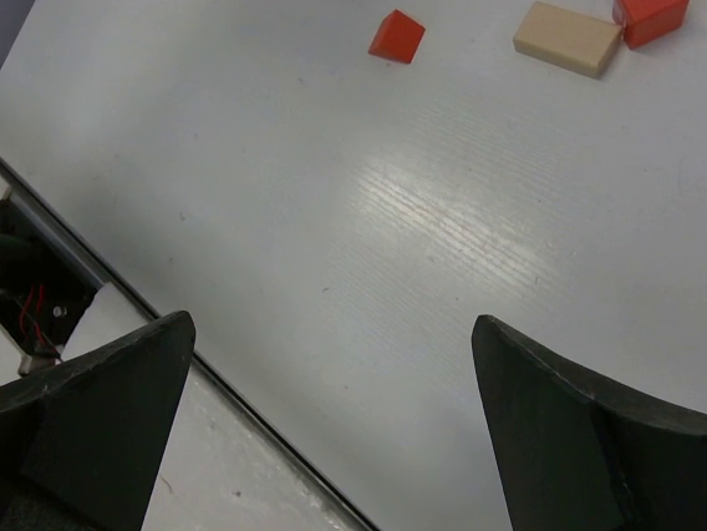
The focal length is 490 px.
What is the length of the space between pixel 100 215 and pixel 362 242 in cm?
29.2

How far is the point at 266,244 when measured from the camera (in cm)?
39.5

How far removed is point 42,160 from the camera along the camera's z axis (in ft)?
1.769

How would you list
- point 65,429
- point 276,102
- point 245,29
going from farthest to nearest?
point 245,29
point 276,102
point 65,429

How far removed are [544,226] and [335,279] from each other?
0.491 feet

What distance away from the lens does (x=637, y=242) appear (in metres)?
0.285

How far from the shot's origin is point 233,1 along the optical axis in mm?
452

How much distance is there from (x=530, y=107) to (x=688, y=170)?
0.329ft

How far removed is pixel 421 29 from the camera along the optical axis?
1.189 feet

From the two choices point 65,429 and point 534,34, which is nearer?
point 65,429

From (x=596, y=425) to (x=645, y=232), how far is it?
0.828 feet

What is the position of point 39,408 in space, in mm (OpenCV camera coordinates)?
(-51, 23, 78)

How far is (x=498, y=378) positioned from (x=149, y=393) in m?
0.087

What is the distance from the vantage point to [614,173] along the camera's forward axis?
0.296 meters

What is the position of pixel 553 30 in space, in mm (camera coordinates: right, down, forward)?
(127, -150, 309)

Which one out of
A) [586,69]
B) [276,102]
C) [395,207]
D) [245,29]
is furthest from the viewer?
[245,29]

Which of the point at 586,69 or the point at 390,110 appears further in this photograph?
the point at 390,110

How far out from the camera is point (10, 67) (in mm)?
595

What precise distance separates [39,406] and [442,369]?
0.272 m

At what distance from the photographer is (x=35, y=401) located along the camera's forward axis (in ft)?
0.258

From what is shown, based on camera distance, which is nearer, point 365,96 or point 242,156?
point 365,96

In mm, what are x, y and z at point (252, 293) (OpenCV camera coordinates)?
(-82, 22, 394)

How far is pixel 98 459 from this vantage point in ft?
0.313
